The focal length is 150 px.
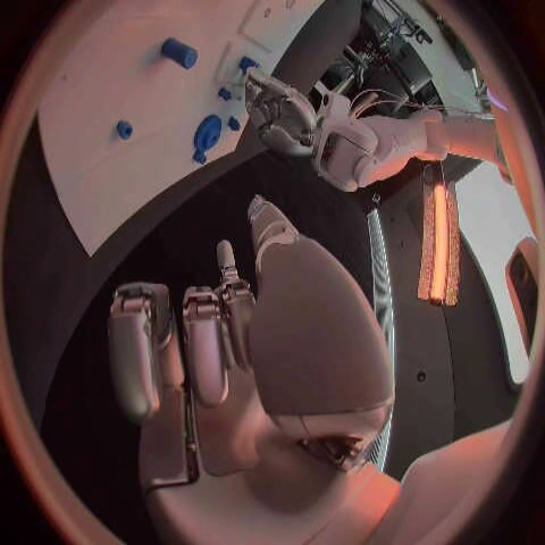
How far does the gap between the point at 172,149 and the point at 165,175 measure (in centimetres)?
4.2

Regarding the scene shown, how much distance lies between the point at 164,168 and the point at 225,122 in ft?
0.482

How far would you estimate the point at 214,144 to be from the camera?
0.240 metres

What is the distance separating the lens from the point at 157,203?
0.789 ft

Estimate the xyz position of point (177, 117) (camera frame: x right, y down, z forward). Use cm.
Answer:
(-12.1, -16.5, 14.2)

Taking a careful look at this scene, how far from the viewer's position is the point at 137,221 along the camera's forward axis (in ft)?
0.692

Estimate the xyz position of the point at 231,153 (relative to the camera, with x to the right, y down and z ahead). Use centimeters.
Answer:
(-10.8, -27.6, 38.8)

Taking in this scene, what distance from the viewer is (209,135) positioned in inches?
8.44

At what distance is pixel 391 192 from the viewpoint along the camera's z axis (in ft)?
6.747

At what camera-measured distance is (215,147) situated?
280mm

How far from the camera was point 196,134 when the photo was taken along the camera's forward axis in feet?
0.655

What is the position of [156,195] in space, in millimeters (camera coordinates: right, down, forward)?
(-206, -113, 223)

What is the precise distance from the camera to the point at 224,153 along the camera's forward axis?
0.338 meters

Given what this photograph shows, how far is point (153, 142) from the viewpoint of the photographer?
136 mm
